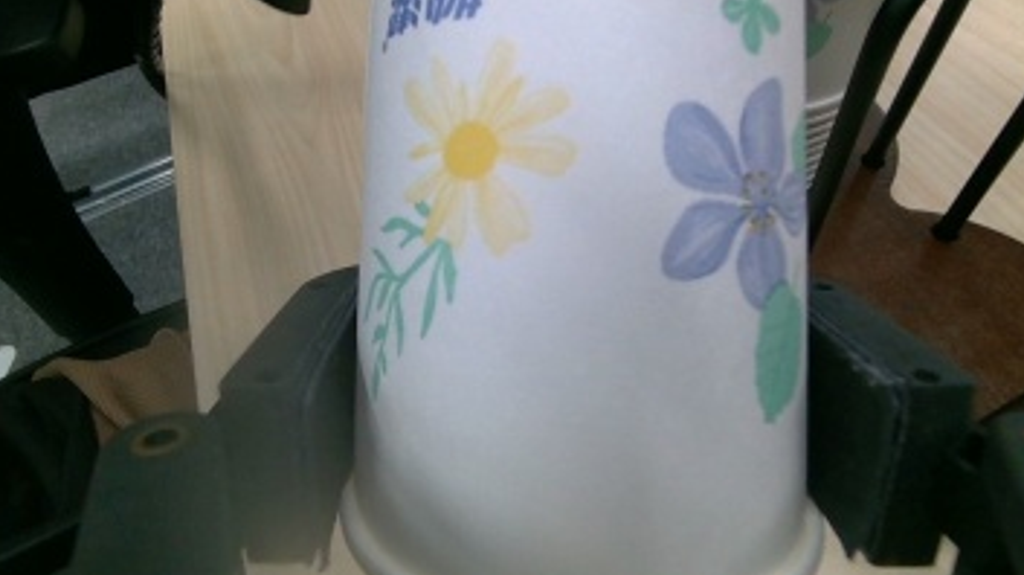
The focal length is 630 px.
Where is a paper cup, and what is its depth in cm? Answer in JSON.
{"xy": [578, 486], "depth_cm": 5.4}
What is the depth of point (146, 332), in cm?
42.9
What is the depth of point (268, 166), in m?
0.306
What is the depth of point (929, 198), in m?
0.239
